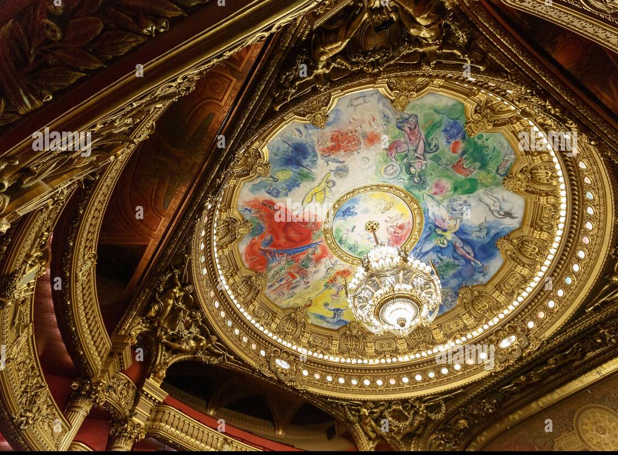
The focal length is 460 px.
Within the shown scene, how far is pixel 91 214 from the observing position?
592 centimetres

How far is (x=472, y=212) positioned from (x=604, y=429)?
16.9ft

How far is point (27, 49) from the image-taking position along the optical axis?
9.49 ft

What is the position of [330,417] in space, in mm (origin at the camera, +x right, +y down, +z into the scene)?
(580, 5168, 12320)

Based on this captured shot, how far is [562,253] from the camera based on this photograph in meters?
9.97

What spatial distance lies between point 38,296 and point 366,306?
18.7ft

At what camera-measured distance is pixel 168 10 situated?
3101mm

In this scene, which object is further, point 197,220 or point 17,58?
point 197,220

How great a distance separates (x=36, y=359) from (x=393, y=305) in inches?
227

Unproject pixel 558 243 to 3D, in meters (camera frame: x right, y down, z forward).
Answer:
(5.44, 0.36, 9.99)

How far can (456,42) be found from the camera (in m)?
6.93

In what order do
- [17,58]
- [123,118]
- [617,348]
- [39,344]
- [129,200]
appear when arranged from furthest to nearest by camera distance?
1. [617,348]
2. [129,200]
3. [39,344]
4. [123,118]
5. [17,58]

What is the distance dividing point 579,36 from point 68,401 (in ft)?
28.3

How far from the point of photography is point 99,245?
27.3 ft

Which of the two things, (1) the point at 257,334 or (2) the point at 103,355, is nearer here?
(2) the point at 103,355

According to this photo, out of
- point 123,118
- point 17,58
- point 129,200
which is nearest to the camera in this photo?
point 17,58

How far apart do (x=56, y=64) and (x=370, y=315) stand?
7220 millimetres

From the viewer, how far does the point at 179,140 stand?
7569mm

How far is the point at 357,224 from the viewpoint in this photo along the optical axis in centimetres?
1115

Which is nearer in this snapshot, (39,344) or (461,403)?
(39,344)

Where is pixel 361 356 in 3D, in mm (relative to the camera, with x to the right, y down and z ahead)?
(1347, 3332, 11671)

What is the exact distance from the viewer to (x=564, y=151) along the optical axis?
8.86 m

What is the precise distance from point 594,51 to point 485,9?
1582mm
